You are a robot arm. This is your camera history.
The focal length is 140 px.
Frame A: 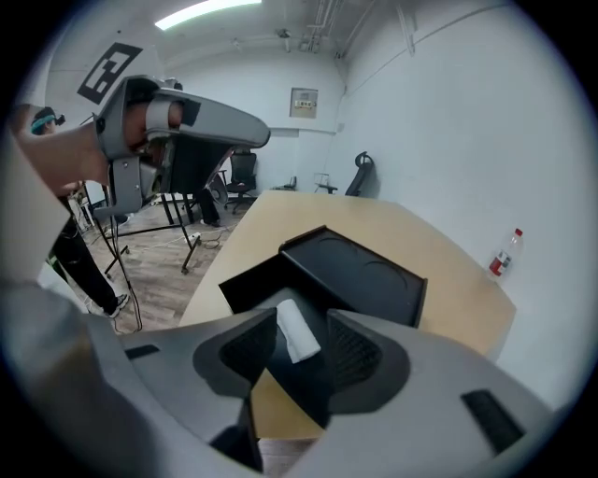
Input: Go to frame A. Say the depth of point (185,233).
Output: 1.27 m
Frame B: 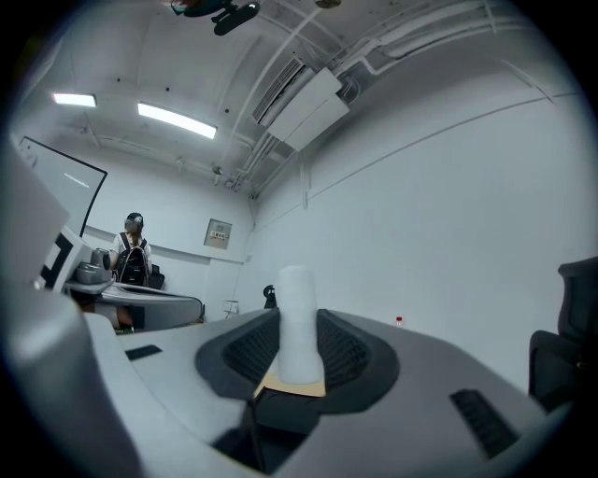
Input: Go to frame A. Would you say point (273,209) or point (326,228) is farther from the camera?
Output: Point (273,209)
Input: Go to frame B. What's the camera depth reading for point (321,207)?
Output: 1.51 m
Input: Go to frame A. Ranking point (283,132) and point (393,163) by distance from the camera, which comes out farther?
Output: Point (283,132)
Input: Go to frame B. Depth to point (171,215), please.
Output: 2.17 m
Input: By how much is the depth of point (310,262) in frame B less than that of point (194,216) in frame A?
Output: 0.87 m
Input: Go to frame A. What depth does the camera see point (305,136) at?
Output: 2.37 m
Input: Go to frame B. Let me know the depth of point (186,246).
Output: 2.29 m
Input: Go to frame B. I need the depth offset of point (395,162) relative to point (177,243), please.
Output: -1.26 m
